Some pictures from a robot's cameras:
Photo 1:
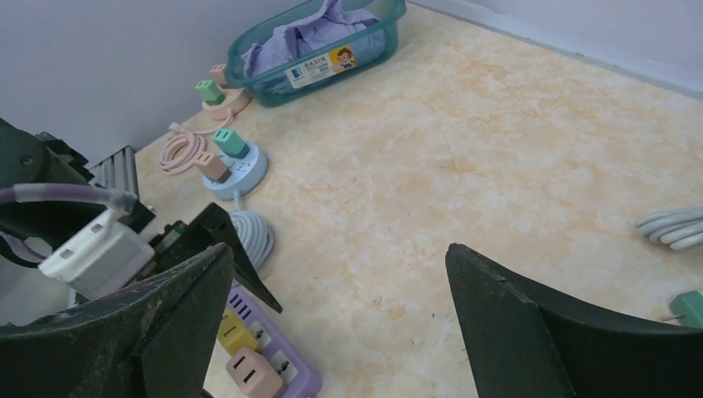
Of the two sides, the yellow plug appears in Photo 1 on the left.
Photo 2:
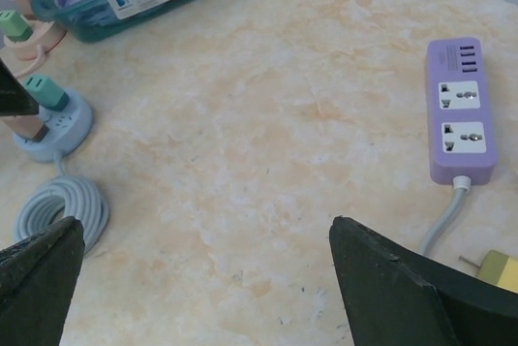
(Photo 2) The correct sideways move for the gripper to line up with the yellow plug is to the right.
